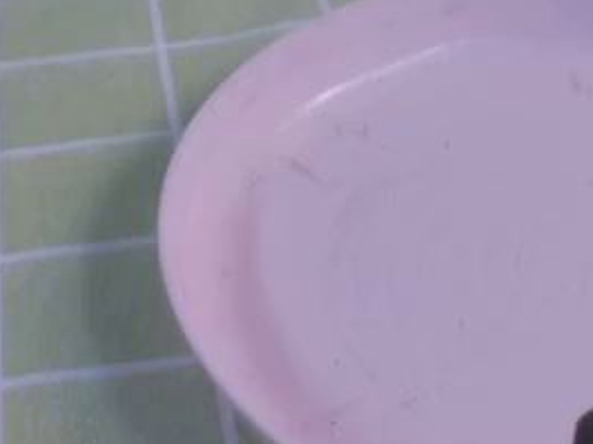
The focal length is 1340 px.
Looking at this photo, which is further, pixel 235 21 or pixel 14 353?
pixel 235 21

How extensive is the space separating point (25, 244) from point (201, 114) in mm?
54

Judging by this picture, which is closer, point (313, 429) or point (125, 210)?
point (313, 429)

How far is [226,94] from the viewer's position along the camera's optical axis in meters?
0.34

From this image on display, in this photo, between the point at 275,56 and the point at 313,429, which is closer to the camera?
the point at 313,429

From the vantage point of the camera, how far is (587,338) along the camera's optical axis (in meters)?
0.29

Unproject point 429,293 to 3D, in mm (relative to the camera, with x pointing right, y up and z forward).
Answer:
(29, -16, 306)

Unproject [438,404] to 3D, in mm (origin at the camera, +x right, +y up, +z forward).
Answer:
(29, -38, 282)

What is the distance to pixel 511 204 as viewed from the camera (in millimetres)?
327

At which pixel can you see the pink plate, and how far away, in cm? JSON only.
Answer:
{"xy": [527, 253], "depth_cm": 31.4}

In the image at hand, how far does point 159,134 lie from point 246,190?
1.56 inches

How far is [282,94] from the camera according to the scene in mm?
346

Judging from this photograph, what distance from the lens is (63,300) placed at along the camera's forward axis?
12.25 inches

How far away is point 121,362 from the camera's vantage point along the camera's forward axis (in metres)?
0.30

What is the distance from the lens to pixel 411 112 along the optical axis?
353 mm

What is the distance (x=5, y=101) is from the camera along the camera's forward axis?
37.0cm

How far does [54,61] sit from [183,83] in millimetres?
41

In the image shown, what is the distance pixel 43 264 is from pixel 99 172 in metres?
0.04
